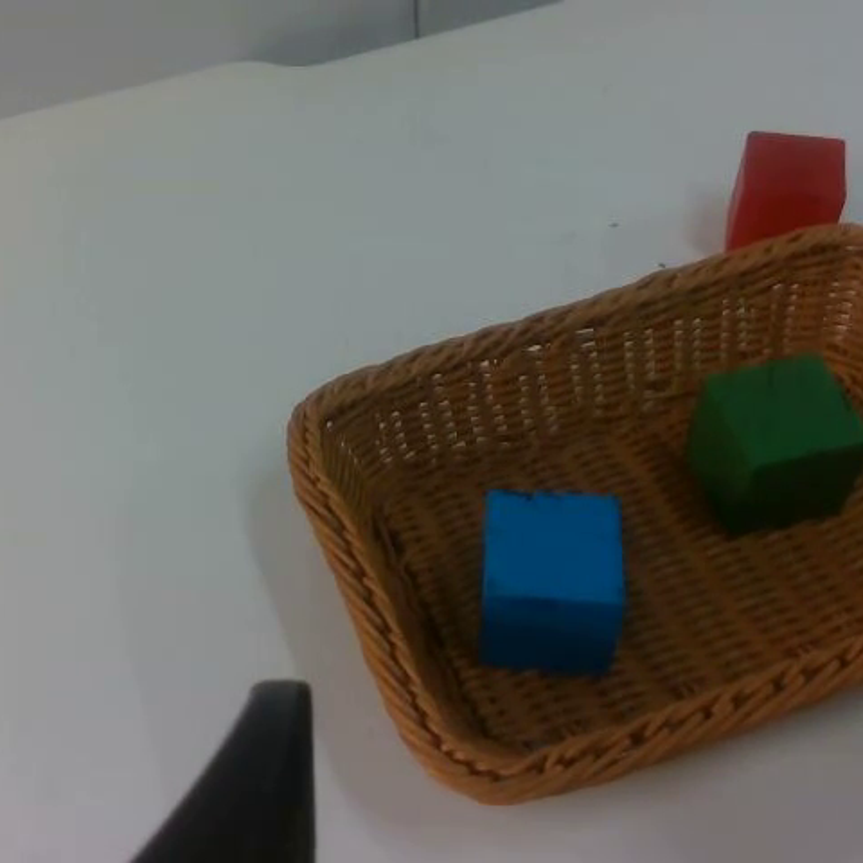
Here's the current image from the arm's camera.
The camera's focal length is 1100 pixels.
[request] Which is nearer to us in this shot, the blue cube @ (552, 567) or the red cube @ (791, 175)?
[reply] the blue cube
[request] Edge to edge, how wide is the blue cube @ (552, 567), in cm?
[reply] approx. 4.9 centimeters
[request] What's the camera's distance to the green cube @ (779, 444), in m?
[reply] approx. 0.425 meters
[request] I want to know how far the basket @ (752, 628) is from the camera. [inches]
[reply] approx. 17.0 inches
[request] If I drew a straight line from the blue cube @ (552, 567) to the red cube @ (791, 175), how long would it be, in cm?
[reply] approx. 27.7 centimeters
